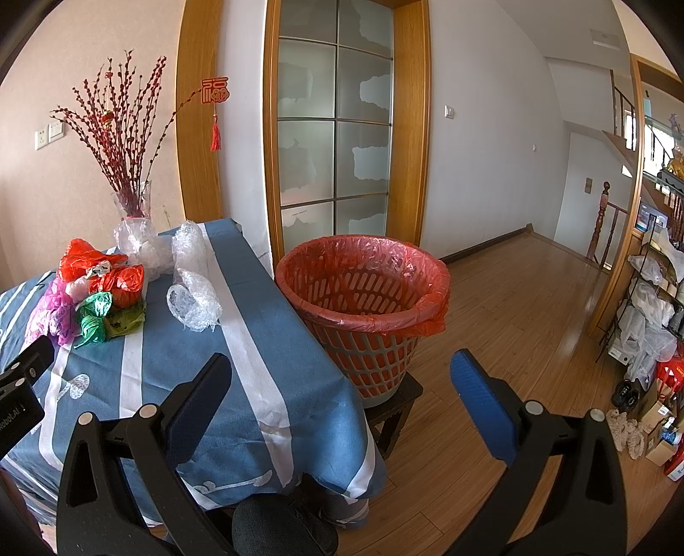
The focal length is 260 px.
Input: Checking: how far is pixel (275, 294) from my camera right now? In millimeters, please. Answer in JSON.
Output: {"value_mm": 335}
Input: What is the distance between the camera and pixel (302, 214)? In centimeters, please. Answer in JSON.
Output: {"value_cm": 152.1}
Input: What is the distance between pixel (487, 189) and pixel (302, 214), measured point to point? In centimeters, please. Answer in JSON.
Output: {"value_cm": 168.5}
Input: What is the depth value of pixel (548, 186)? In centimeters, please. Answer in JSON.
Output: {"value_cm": 303.5}
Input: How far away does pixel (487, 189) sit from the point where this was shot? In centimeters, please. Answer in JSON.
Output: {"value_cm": 202.1}
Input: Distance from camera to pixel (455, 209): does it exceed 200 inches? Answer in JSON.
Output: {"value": false}
